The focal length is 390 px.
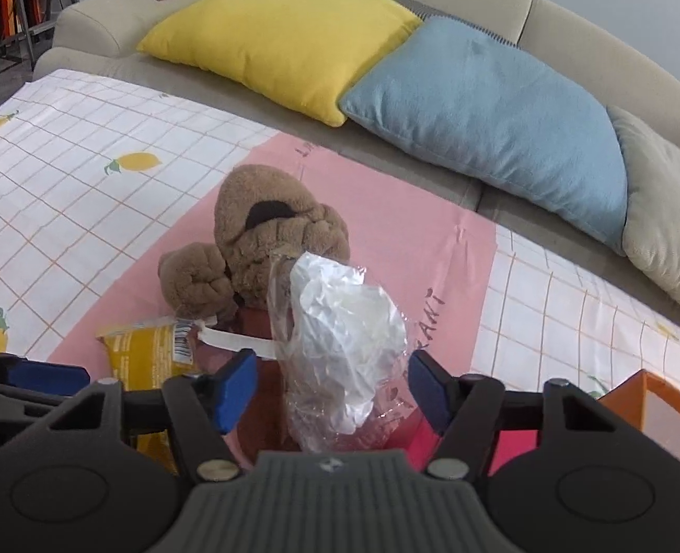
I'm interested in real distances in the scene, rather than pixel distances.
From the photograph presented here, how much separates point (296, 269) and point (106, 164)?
0.367 meters

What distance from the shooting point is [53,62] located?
62.0 cm

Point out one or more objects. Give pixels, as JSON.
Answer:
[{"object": "clear plastic bag", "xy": [345, 346]}]

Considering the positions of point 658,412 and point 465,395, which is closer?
point 465,395

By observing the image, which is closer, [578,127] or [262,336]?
[262,336]

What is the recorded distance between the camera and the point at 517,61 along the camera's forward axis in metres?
0.533

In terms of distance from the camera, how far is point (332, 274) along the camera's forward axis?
0.507 ft

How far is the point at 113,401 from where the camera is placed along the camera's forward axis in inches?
2.81

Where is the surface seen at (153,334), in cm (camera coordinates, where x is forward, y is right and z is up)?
(22.3, -11.5, -3.6)

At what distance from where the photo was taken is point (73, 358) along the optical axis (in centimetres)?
24.3

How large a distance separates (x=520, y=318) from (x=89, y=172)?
0.489m

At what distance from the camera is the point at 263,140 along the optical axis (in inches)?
17.98

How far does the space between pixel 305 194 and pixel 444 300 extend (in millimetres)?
171

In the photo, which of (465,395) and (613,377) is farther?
(613,377)

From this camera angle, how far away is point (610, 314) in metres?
0.370

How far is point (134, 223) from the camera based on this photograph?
1.111 feet

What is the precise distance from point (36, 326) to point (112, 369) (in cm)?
12.0

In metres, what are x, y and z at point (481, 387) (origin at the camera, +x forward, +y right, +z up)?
(0.089, 0.035, -0.027)
